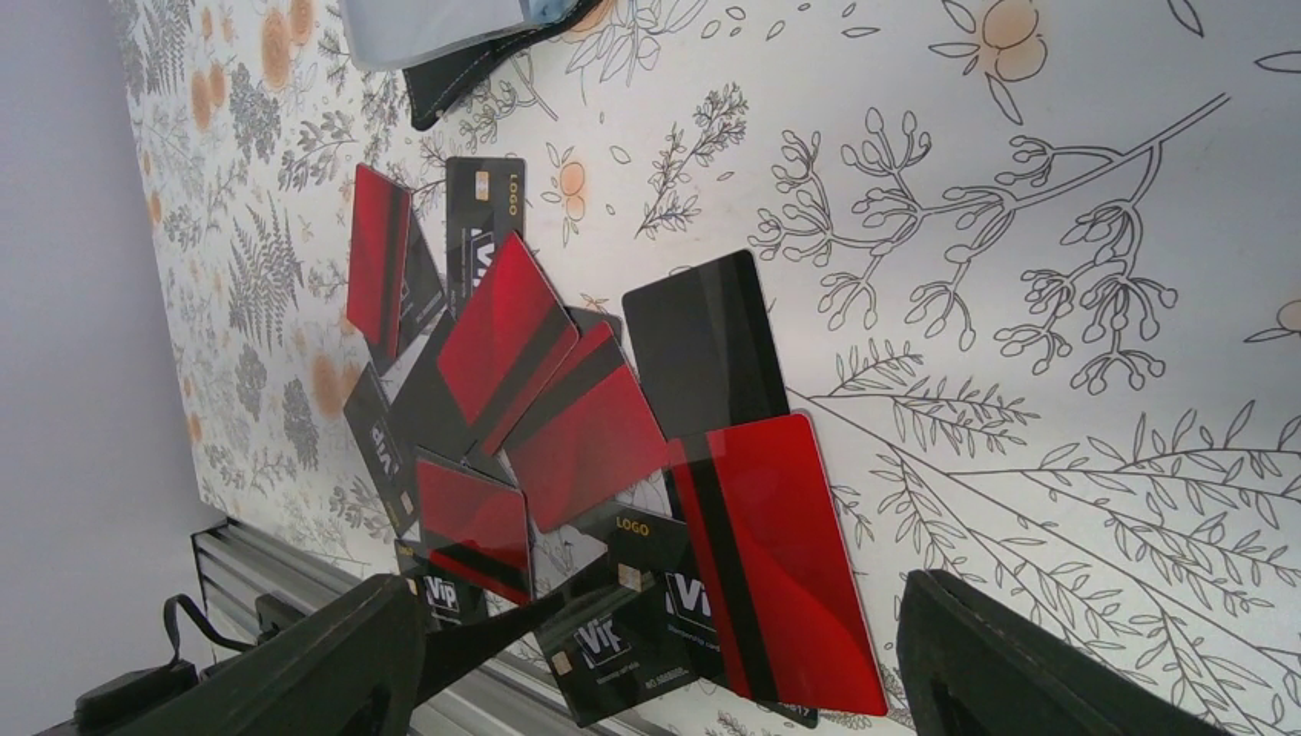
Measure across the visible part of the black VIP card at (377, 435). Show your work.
Real size ≈ 8.5 cm
Endpoints: (356, 384), (413, 521)
Apparent size = √((413 − 356)² + (521 − 384)²) = 148 px
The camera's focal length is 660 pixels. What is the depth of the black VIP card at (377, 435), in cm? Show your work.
Depth = focal length × real size / apparent size = 660 × 8.5 / 148 = 37.9 cm
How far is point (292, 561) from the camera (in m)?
0.49
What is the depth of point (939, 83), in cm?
14.6
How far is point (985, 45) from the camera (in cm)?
13.9
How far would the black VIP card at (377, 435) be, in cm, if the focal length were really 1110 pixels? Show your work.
Depth = focal length × real size / apparent size = 1110 × 8.5 / 148 = 63.8 cm
